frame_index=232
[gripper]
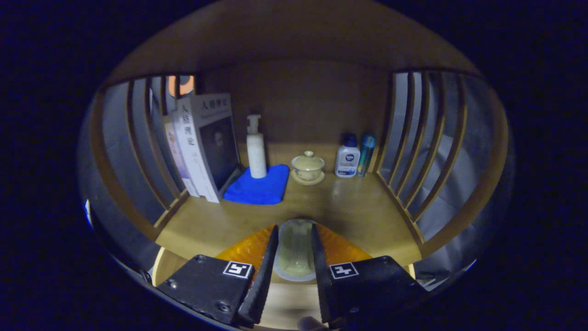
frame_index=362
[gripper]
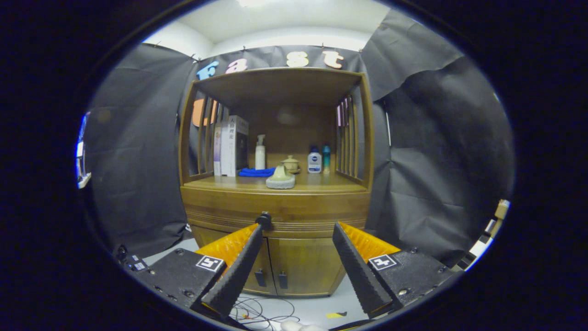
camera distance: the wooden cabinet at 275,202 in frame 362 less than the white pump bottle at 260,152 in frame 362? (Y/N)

Y

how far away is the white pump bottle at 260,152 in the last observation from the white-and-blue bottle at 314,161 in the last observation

25 cm

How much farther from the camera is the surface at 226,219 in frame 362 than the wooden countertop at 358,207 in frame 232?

5 cm

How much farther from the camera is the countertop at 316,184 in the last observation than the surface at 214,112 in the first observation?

18 cm

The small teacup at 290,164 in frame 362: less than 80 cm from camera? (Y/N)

Y

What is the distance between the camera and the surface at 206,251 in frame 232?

18 cm

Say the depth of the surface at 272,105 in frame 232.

34 cm

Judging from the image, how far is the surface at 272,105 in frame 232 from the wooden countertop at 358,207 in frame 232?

35 cm

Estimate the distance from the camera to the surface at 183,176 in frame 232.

28 cm

